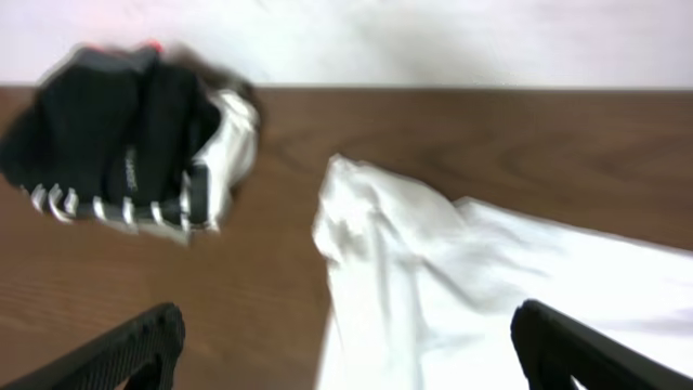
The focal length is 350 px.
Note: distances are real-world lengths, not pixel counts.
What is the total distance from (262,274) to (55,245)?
284 mm

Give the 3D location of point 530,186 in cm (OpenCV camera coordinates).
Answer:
(20.6, -1.0, 40.0)

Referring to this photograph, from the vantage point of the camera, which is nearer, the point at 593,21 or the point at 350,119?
the point at 593,21

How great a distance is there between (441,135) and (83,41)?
19.13 inches

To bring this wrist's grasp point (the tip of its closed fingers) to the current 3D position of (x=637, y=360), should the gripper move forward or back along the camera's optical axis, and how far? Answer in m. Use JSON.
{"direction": "back", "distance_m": 0.030}

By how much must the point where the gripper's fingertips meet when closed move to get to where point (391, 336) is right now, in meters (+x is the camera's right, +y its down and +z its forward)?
(0.041, 0.099, 0.237)

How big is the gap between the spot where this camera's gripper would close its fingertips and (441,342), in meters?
0.279

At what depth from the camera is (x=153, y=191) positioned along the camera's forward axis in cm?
34.9

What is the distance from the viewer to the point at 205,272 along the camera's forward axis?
1.340ft

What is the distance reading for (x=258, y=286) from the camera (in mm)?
394

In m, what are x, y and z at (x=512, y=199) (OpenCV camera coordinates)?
(0.185, 0.005, 0.397)

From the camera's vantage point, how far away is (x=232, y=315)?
385 mm

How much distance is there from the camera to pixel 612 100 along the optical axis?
42.8 cm

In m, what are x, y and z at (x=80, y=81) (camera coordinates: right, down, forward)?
(-0.290, -0.123, 0.375)

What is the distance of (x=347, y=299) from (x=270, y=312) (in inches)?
3.80

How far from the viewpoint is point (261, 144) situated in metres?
0.468

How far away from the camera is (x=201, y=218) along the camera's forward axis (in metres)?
0.401

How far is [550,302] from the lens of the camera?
0.347 m

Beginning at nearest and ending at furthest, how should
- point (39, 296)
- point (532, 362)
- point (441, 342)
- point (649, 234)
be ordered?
point (532, 362), point (441, 342), point (649, 234), point (39, 296)

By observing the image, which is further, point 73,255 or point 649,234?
point 73,255

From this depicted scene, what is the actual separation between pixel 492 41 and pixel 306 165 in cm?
25.6

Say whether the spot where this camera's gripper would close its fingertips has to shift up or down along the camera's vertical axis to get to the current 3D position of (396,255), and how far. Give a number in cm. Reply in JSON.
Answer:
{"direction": "down", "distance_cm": 2.9}

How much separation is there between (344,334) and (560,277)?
0.226 meters

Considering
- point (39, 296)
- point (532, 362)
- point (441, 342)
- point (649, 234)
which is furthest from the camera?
point (39, 296)

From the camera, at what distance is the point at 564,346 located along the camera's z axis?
0.074m

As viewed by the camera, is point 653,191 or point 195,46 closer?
point 653,191

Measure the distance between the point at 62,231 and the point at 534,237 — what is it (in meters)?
0.579
